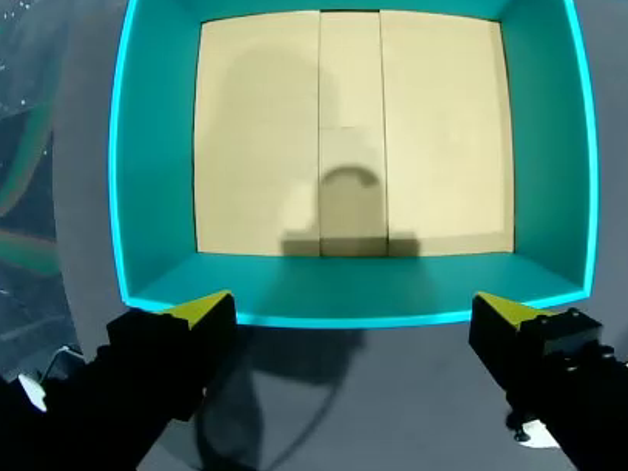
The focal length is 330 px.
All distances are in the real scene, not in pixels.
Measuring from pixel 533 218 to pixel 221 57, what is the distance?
377 millimetres

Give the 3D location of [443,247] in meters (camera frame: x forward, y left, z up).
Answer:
(0.326, -0.135, -0.016)

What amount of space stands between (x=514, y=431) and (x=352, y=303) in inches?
15.56

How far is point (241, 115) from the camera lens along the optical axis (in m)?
0.329

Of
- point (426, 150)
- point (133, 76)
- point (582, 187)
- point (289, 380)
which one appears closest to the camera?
point (582, 187)

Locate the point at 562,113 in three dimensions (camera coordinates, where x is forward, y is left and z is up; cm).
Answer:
(19.6, -20.1, 9.4)

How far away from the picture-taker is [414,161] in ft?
1.032

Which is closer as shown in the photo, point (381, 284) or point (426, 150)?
point (381, 284)

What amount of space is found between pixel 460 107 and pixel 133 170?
322mm

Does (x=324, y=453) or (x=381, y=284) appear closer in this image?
(x=381, y=284)

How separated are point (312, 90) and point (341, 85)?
0.031m

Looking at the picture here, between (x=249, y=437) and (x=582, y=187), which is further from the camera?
(x=249, y=437)

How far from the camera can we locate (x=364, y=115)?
12.29 inches

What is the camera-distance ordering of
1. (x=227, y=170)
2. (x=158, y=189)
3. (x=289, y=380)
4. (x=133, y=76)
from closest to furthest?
1. (x=133, y=76)
2. (x=158, y=189)
3. (x=227, y=170)
4. (x=289, y=380)

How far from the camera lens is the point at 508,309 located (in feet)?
0.286

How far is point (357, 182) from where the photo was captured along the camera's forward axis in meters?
0.326

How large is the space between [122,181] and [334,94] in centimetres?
22.0

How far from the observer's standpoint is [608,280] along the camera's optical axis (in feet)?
1.020

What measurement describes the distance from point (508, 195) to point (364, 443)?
38.2cm

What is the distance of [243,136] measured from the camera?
0.333 m

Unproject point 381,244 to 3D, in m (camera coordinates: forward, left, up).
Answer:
(0.334, -0.070, -0.010)

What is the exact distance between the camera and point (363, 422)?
0.386 m

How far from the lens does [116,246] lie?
0.750 ft
